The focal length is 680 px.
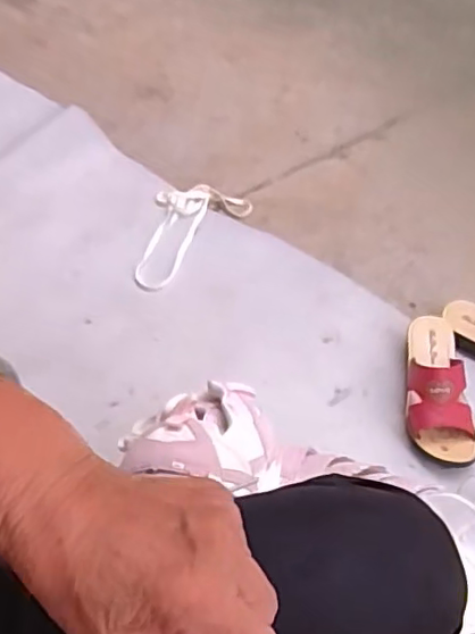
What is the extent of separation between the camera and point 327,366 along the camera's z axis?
0.953 m

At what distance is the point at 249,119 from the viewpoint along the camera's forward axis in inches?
53.42

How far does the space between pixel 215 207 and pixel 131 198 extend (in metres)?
0.136

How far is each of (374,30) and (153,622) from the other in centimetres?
149.4

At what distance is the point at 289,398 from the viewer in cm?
93.9

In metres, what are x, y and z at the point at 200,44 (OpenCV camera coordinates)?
(-0.056, -0.508, 1.489)

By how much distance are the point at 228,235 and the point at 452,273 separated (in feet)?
1.186

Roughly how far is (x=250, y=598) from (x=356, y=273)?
859 millimetres

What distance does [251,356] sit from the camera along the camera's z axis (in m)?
0.986

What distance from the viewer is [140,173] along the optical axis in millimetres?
1260

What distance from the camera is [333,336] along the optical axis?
38.54 inches

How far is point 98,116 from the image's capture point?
1.357m

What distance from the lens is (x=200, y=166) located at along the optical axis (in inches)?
50.37

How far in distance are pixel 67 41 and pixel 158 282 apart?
0.672m

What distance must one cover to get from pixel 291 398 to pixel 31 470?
2.303ft

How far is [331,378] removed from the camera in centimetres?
94.1

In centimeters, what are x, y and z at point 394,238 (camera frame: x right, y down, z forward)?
(26.4, -12.3, 114.2)

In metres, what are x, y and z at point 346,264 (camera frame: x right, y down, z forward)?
(0.175, -0.076, 1.091)
